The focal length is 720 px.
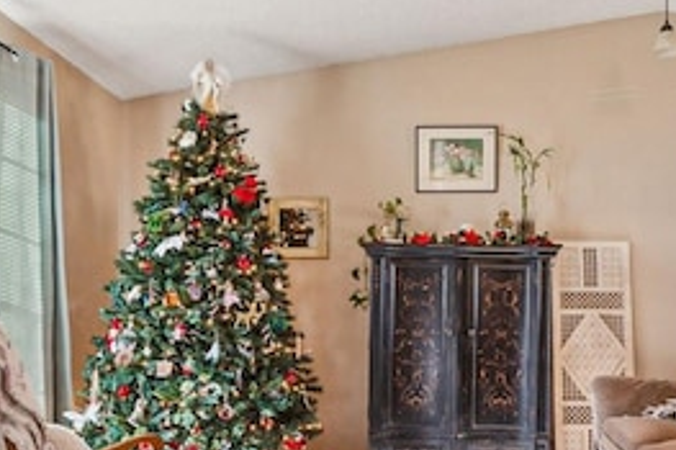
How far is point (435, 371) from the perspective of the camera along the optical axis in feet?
14.0

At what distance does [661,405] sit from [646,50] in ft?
8.67

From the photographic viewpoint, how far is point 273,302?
4172 millimetres

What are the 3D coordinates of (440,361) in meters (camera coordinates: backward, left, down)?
(-4.27, -0.64, 0.83)

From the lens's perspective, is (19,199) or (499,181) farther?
(499,181)

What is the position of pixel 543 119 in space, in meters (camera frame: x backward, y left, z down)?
(-5.02, -1.45, -0.71)

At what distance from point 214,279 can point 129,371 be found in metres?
0.67

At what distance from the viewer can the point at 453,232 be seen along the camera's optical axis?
16.2 feet

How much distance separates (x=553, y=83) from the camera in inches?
199

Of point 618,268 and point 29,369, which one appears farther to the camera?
point 618,268

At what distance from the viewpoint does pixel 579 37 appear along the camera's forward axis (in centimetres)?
508

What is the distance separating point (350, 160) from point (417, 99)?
24.8 inches

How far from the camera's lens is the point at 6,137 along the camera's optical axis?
3.97 m

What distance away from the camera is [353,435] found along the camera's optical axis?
16.0ft

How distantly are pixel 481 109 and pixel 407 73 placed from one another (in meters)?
0.58

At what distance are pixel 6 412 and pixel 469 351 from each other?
2753 millimetres

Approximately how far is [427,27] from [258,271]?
1.94m

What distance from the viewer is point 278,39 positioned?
4760 millimetres

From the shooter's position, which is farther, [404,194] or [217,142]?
[404,194]

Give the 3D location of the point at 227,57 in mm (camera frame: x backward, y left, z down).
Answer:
(-4916, 666, -1029)

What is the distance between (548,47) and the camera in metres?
5.09
